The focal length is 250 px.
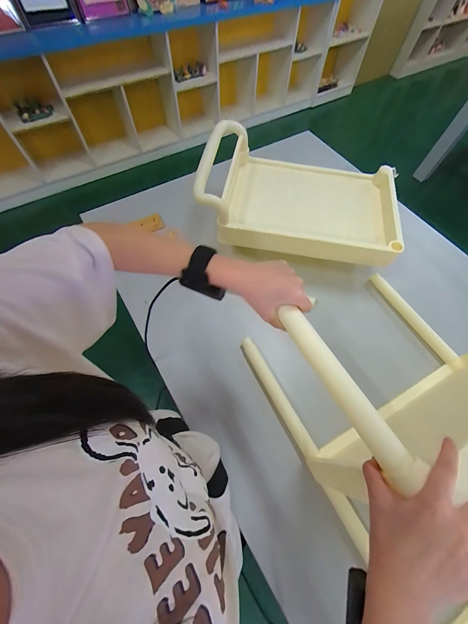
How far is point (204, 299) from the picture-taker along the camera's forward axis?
1.927 feet

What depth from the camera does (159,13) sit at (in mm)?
1588

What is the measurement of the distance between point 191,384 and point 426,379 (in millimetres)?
580

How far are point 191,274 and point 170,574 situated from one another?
10.94 inches

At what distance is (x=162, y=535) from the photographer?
7.14 inches

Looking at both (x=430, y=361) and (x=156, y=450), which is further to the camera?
(x=430, y=361)

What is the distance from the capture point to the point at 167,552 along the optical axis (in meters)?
0.176

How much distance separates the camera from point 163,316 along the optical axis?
1.887ft

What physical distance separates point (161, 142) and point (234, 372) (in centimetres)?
236.5

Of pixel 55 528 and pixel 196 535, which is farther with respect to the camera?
pixel 196 535

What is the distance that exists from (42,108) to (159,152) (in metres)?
0.850

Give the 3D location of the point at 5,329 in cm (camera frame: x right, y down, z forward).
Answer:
(-18.4, 1.4, 19.9)

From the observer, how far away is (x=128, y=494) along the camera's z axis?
0.189 m

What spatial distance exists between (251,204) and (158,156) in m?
2.031

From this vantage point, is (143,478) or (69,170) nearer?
(143,478)

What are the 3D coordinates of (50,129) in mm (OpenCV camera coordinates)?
(-1293, -1281, 1734)

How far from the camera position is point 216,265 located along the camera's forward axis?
12.42 inches

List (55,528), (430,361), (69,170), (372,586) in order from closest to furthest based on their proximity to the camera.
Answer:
(55,528), (372,586), (430,361), (69,170)

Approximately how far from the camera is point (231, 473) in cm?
58.0

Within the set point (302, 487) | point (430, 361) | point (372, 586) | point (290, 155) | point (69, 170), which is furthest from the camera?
point (69, 170)

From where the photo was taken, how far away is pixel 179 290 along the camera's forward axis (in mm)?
554

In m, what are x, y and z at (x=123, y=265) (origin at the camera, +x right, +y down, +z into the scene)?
(-0.151, -0.064, 0.337)

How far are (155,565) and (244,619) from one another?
1302 millimetres
